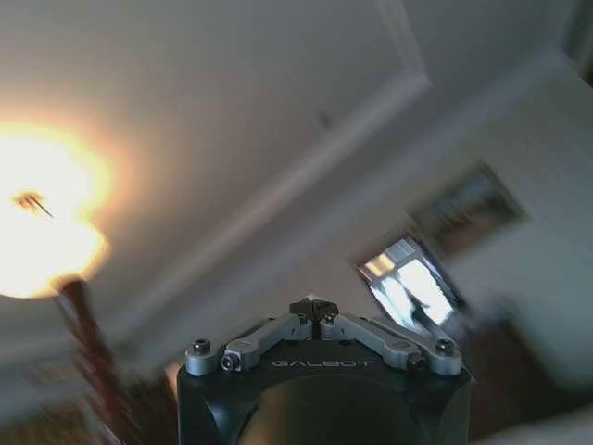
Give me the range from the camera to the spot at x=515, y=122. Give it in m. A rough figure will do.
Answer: 3.2 metres.
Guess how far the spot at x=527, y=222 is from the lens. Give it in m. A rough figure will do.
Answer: 3.1 metres.
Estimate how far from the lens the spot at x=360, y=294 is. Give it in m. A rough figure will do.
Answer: 3.7 metres.
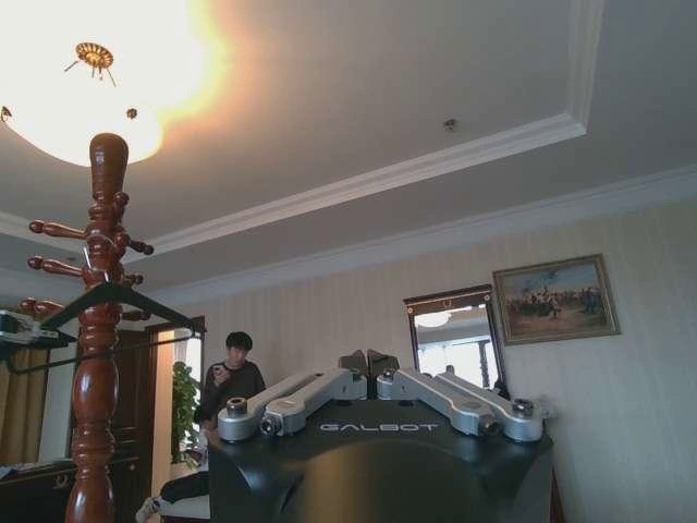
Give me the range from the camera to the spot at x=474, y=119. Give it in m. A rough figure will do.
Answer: 2.5 metres.
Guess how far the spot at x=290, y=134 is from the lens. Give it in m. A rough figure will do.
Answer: 2.6 metres.
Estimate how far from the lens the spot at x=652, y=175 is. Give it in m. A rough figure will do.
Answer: 3.1 metres.
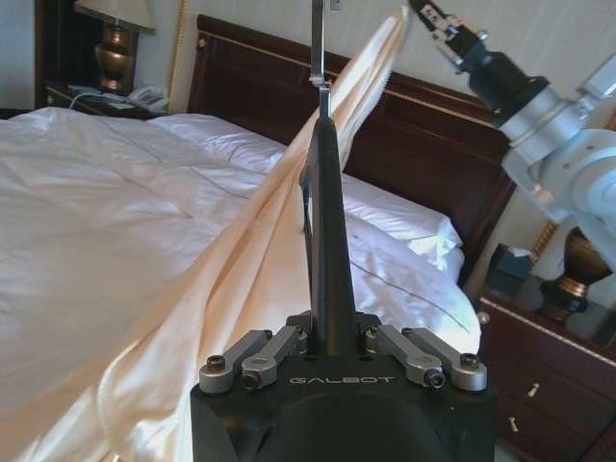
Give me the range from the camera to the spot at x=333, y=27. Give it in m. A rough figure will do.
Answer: 1.9 metres.
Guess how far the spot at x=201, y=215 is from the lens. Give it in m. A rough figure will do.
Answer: 1.1 metres.
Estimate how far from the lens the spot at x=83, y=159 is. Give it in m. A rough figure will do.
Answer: 1.3 metres.
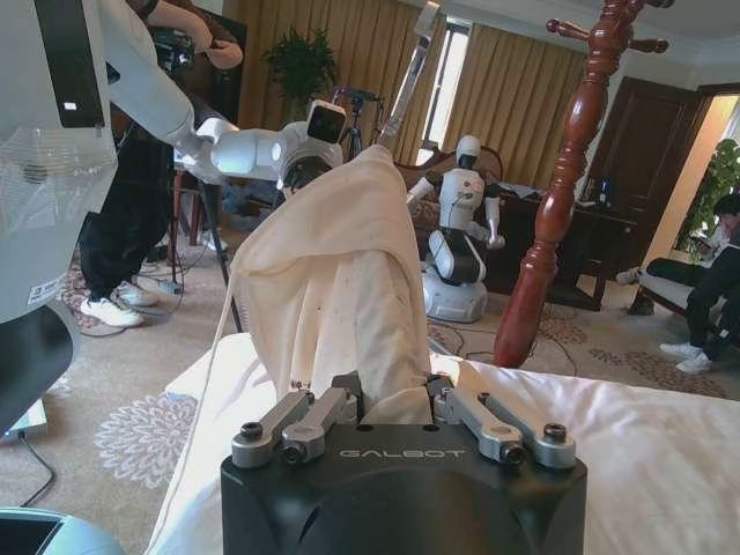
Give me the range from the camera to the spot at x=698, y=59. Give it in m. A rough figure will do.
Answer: 4.5 metres.
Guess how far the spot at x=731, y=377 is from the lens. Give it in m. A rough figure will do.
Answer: 3.0 metres.
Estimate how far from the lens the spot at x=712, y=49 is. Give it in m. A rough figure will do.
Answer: 4.4 metres.
